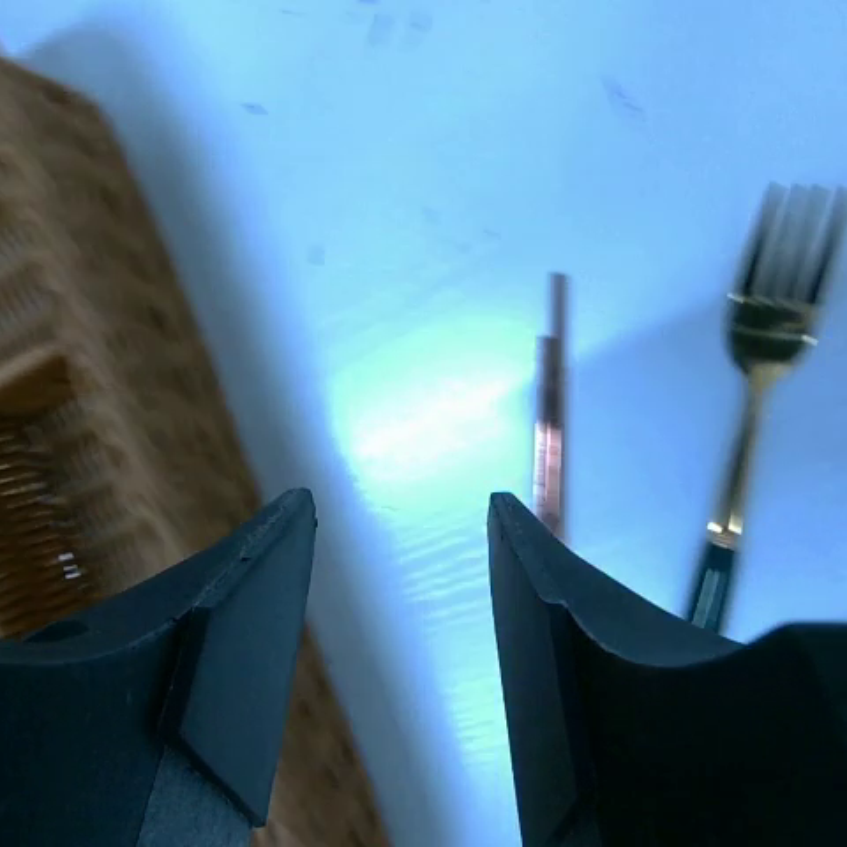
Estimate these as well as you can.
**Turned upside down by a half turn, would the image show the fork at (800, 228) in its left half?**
Yes

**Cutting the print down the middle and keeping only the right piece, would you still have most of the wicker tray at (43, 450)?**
No

